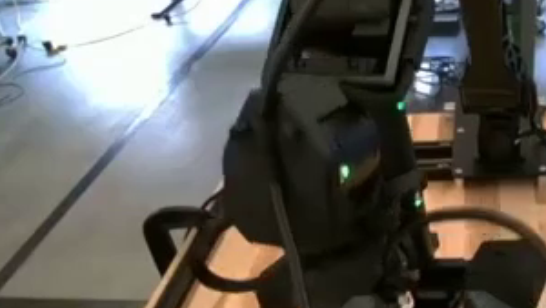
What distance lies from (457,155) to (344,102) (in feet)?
1.841

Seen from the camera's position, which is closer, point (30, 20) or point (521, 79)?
point (521, 79)

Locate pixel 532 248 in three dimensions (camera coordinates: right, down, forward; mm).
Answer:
(151, 54, 323)

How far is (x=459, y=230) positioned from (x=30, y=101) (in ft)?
12.897

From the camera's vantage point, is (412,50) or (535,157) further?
(535,157)

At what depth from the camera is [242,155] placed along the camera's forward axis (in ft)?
0.969

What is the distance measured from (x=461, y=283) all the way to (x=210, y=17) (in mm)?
4819

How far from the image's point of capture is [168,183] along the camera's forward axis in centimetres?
285.4

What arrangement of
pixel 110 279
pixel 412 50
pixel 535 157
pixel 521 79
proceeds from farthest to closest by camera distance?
1. pixel 110 279
2. pixel 535 157
3. pixel 521 79
4. pixel 412 50

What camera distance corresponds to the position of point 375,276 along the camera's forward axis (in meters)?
0.289

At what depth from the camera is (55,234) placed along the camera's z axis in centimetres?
269.2

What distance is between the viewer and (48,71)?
460.0cm

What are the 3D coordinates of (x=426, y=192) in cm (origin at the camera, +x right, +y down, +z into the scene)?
(20.9, 5.1, 77.8)

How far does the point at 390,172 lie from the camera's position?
0.321m

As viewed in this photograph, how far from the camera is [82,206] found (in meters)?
2.842

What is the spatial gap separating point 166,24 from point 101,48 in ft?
1.822

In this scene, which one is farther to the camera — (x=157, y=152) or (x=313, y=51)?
(x=157, y=152)

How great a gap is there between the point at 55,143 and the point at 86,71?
1.063 m

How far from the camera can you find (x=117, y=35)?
199.08 inches

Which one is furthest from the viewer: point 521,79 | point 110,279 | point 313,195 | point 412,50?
point 110,279

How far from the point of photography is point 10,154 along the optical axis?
3522 mm

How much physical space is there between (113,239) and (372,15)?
2387 millimetres

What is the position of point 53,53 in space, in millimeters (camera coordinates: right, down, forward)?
(-1649, -748, 4911)
